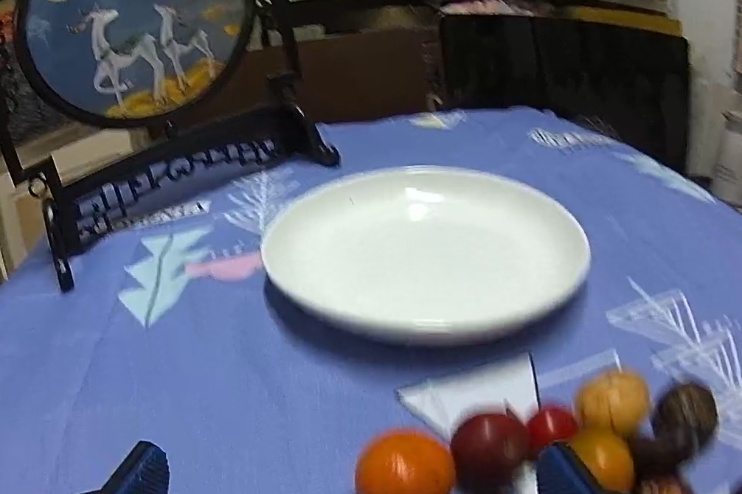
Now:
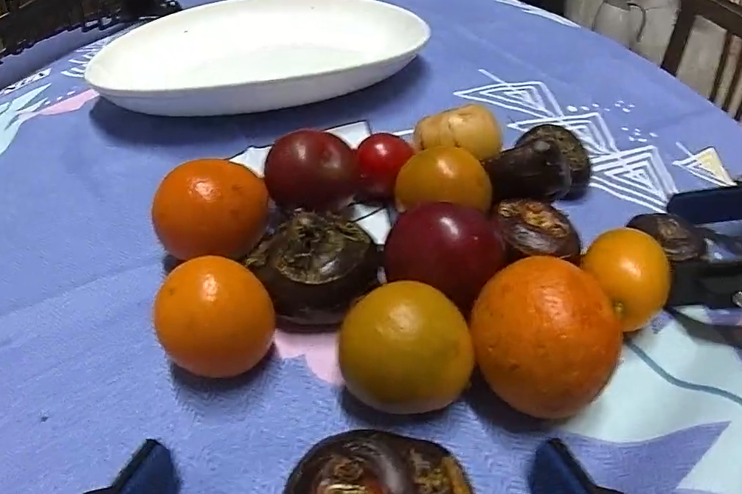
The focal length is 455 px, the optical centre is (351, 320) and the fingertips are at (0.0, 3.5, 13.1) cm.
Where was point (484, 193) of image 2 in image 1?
[629, 478]
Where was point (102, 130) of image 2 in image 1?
[278, 319]
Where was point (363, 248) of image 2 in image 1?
out of view
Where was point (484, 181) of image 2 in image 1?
[630, 470]
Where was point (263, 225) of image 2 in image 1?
out of view
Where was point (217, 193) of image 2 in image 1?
[414, 475]
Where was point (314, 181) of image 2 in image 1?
[495, 465]
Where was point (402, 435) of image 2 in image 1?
out of view
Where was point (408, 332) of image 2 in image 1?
out of view
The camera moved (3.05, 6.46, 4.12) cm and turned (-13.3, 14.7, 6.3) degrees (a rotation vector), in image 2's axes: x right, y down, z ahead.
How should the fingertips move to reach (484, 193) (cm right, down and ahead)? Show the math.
Match in image 1: (629, 478)
Lens distortion: too large to triangulate
Depth by eye ≈ 16.3 cm
Right of the camera ≈ 5.1 cm
Down from the camera ≈ -4.8 cm
Offset = (right, down, depth) - fingertips = (5.1, -4.8, 16.3) - (0.0, 3.5, 13.1) = (5.1, -8.3, 3.2) cm
Would the fingertips close on that exact spot? no
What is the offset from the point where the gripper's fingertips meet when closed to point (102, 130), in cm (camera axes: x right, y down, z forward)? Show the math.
Match in image 1: (278, 319)
Lens distortion: too large to triangulate
Depth by eye ≈ 25.5 cm
Right of the camera ≈ -16.9 cm
Down from the camera ≈ -12.9 cm
Offset = (right, down, depth) - fingertips = (-16.9, -12.9, 25.5) - (0.0, 3.5, 13.1) = (-16.9, -16.4, 12.4) cm
Would the fingertips close on that exact spot? no
